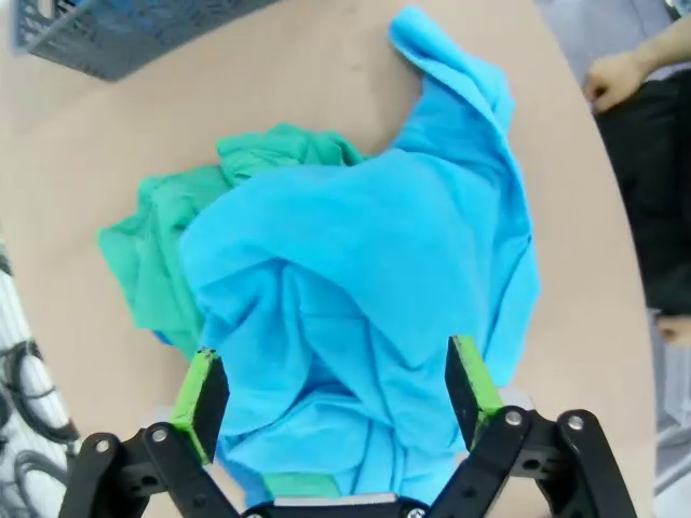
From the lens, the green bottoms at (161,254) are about 195 millimeters away.
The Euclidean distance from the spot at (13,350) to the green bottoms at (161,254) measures 529 millimeters.
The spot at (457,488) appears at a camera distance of 72 millimeters.
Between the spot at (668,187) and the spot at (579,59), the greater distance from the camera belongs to the spot at (579,59).
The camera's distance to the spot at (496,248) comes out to 274 millimeters.
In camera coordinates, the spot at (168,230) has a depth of 189 millimeters.
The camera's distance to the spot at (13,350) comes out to 459 millimeters.
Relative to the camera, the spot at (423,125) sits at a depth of 268 millimeters.
